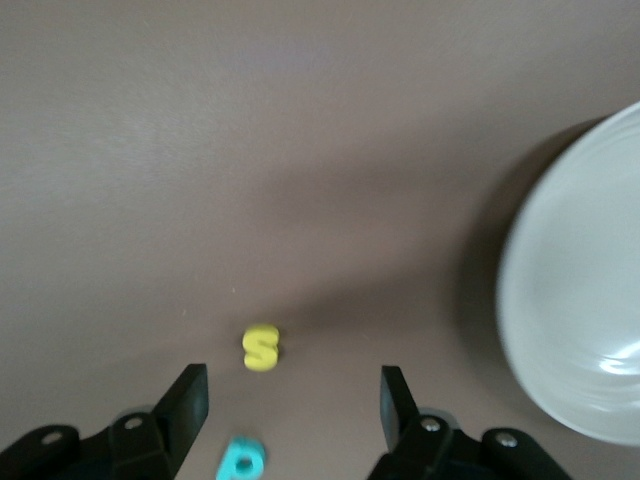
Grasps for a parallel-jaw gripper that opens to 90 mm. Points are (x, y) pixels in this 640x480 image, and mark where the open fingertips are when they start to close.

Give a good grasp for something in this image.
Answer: [[226, 345], [297, 346]]

